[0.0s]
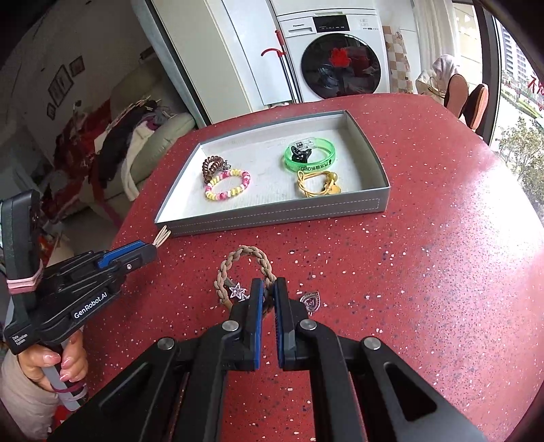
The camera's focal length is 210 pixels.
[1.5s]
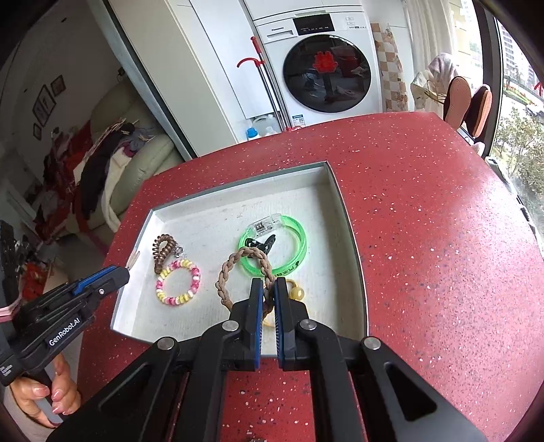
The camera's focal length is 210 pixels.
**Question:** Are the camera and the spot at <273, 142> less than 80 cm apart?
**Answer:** yes

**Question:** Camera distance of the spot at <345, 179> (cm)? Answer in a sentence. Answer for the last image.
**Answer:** I'd estimate 26.5 cm.

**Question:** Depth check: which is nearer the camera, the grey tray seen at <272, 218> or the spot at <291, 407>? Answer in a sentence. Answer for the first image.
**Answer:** The spot at <291, 407> is in front.

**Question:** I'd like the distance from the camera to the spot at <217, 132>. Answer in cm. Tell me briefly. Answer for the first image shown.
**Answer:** About 48.1 cm.

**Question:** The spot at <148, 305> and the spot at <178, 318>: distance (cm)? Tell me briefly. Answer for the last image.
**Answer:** About 6.4 cm apart.

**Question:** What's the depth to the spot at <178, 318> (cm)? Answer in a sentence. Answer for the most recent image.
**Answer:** It's about 21.6 cm away.

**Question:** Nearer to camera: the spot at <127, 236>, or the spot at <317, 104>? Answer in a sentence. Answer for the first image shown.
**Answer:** The nearer one is the spot at <127, 236>.

